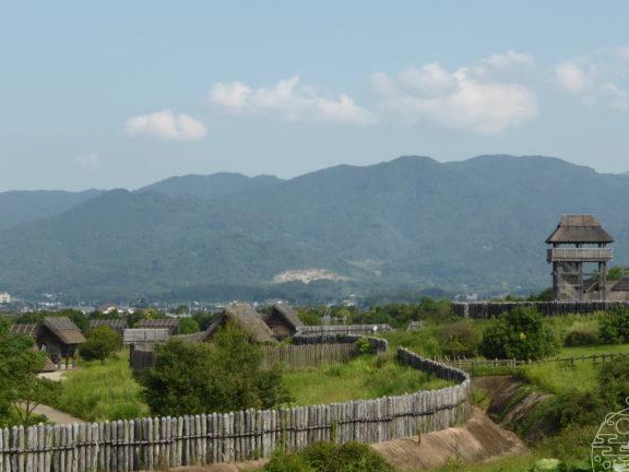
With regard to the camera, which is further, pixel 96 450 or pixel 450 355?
pixel 450 355

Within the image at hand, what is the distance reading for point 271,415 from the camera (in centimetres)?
2648

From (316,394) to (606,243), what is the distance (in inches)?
1693

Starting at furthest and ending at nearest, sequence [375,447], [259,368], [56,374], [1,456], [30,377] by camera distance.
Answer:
[56,374], [30,377], [259,368], [375,447], [1,456]

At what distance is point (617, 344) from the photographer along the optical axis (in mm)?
44666

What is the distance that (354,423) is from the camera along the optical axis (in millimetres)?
27629

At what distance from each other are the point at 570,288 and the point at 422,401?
4724 centimetres

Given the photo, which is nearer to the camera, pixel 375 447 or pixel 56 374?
pixel 375 447

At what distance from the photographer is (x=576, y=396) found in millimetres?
29413

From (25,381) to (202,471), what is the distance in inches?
542

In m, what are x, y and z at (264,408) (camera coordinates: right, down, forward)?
(-1.33, 4.60, 30.70)

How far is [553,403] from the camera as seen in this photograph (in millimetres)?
30593

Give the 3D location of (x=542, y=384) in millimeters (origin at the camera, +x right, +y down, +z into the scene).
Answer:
(6981, 4538, 35085)

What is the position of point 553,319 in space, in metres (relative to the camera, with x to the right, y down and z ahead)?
(10.74, 3.76, 51.49)

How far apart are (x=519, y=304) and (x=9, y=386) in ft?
98.1

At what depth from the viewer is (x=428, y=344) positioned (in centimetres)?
4996

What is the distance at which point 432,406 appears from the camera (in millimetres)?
29737

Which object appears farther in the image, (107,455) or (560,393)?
(560,393)

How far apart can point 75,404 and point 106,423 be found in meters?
17.7

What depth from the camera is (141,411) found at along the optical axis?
110 feet

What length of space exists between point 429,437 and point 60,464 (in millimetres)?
9800

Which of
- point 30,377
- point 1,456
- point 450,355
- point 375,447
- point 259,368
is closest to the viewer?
point 1,456

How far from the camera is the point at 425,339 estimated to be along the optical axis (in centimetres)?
5171
